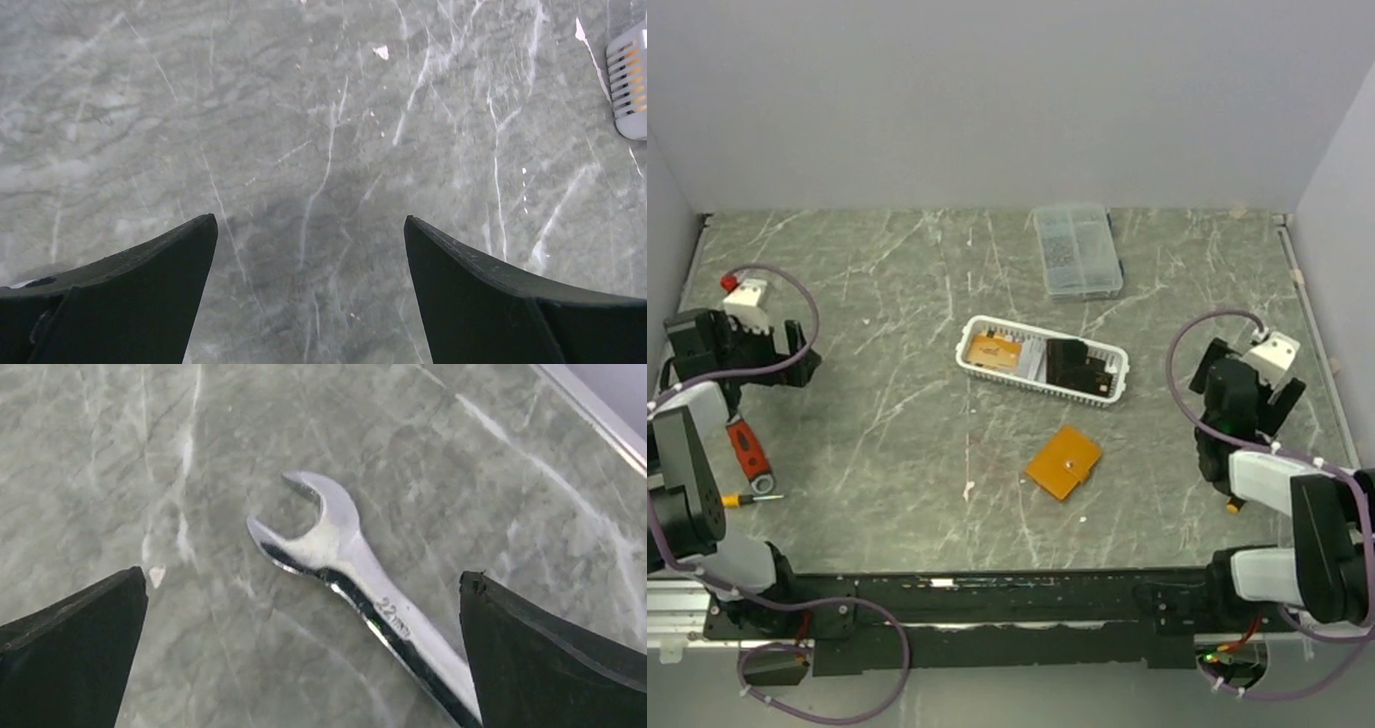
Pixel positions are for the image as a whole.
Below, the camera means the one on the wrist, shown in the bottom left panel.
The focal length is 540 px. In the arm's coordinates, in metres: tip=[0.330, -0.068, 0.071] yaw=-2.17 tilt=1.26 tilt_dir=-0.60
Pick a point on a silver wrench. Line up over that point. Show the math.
Silver wrench: pixel (354, 570)
Spot straight below the gripper: (306, 628)
Error right in the image ≈ 0.019 m
Error up in the image ≈ 0.022 m
Image right, in the arm's axes = (cos(yaw), sin(yaw)) = (cos(-2.17), sin(-2.17)) = (-0.564, -0.826)
Image up, in the arm's axes = (-sin(yaw), cos(yaw)) = (0.826, -0.564)
Move = error right × image right + error up × image up = 0.019 × (-0.564, -0.826) + 0.022 × (0.826, -0.564) = (0.007, -0.028) m
Goal = tip + move = (0.330, -0.068) + (0.007, -0.028) = (0.337, -0.096) m
Distance to move = √(0.007² + (-0.028)²) = 0.029 m
Lined up before moving (within 0.02 m)? 0.029 ≥ 0.02, so no
